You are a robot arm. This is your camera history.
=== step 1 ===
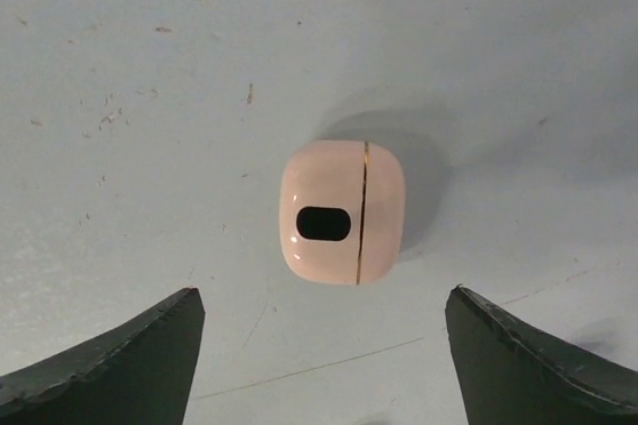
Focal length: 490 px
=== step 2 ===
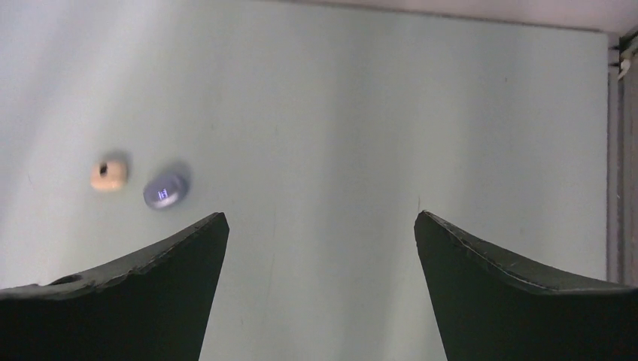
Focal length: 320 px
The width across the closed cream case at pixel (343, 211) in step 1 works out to 4.3 centimeters.
